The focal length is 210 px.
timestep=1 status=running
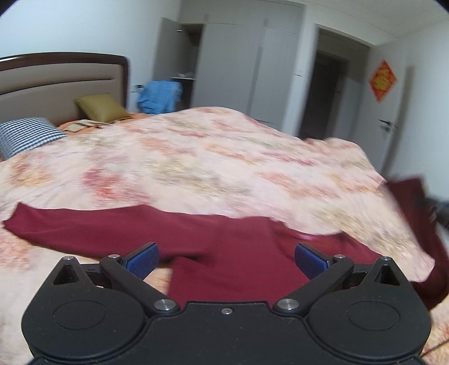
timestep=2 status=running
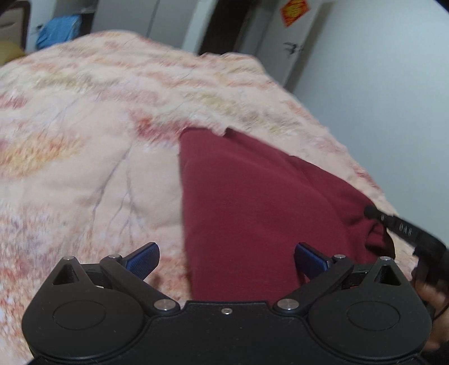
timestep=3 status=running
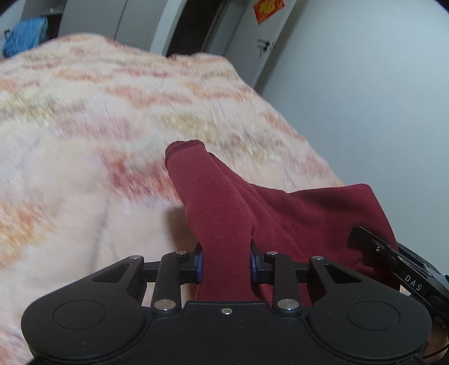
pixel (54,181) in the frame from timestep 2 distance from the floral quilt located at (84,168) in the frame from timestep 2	0.05 metres
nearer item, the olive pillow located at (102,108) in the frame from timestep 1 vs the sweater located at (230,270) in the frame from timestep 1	the sweater
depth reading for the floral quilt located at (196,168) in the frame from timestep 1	0.64 metres
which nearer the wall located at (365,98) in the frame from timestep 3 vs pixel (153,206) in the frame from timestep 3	pixel (153,206) in the frame from timestep 3
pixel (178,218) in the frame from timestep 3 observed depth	0.28 metres
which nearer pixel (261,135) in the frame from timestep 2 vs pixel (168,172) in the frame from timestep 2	pixel (168,172) in the frame from timestep 2
